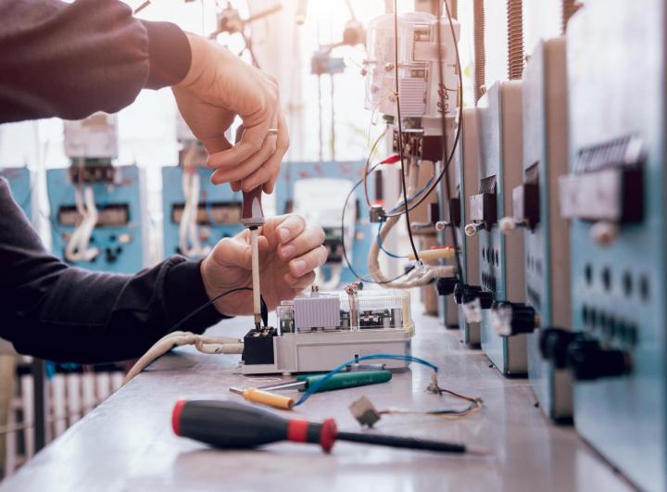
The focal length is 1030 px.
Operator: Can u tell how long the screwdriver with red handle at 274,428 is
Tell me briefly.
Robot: Measured end to end, the screwdriver with red handle at 274,428 is approximately 0.213 meters.
